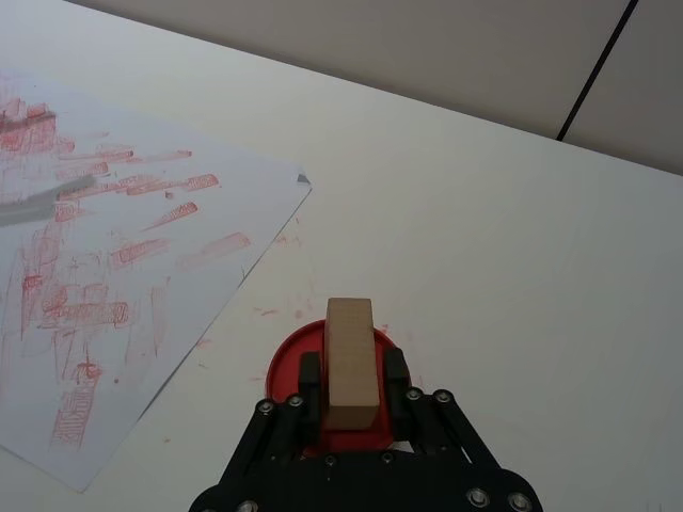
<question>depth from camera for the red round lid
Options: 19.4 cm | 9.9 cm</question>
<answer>19.4 cm</answer>
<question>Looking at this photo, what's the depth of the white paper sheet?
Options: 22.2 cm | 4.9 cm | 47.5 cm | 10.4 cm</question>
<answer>22.2 cm</answer>
